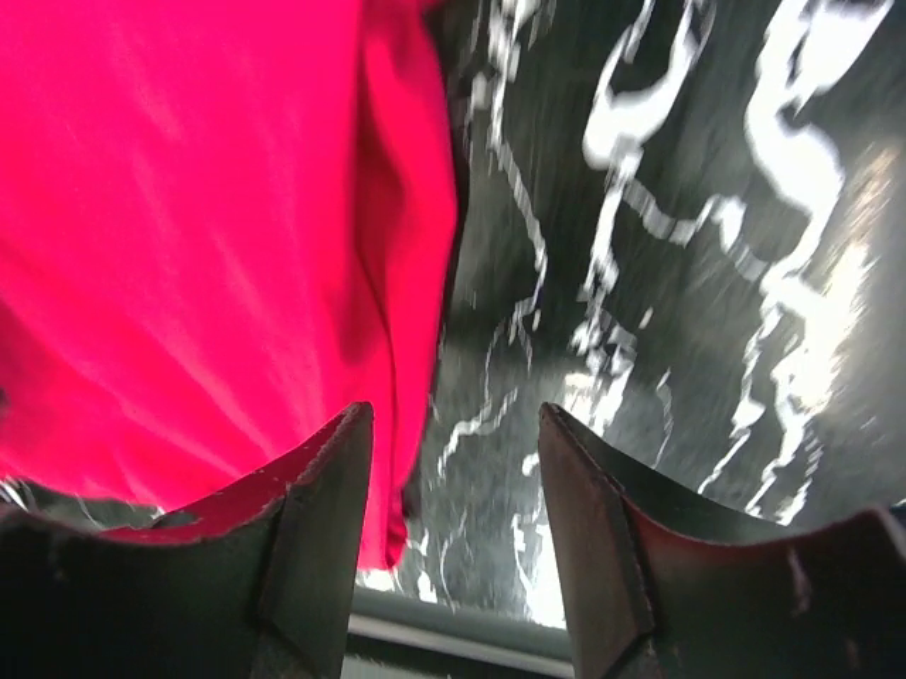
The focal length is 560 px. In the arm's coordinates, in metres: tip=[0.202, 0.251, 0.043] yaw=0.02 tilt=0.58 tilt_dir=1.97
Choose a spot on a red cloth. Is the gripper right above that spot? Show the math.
Red cloth: pixel (228, 205)
Going straight down, the gripper lands at: (477, 372)
Error right in the picture ≈ -0.068 m
Error up in the picture ≈ 0.053 m
Picture right, in the arm's axes = (cos(yaw), sin(yaw)) = (cos(0.02), sin(0.02)) = (1.000, 0.020)
Picture up, in the arm's axes = (-sin(yaw), cos(yaw)) = (-0.020, 1.000)
Move = error right × picture right + error up × picture up = -0.068 × (1.000, 0.020) + 0.053 × (-0.020, 1.000) = (-0.069, 0.052) m
New position = tip + move = (0.202, 0.251) + (-0.069, 0.052) = (0.133, 0.303) m
Length of the move = √((-0.069)² + 0.052²) = 0.086 m
Lined up (within 0.02 m)? 0.086 ≥ 0.02, so no
